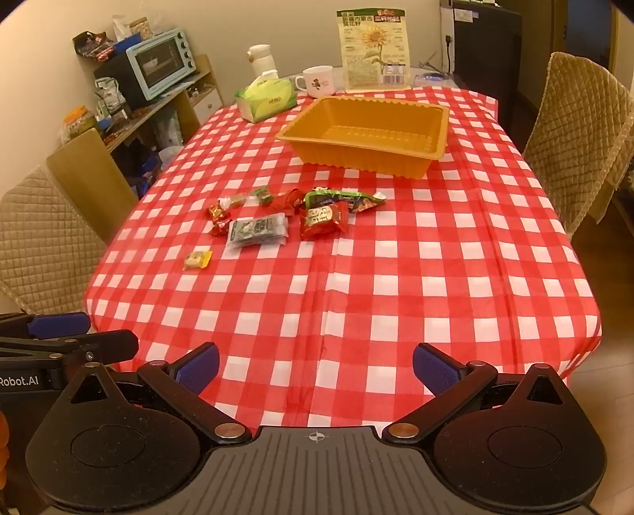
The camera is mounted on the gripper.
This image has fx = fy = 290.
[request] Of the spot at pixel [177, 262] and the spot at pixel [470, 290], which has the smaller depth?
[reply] The spot at pixel [470, 290].
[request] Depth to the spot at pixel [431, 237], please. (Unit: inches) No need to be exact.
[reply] Roughly 14 inches.
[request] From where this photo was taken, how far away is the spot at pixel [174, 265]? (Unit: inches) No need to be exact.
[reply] Roughly 16 inches.
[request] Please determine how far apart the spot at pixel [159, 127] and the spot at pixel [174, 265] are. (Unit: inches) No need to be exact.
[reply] Roughly 50 inches.
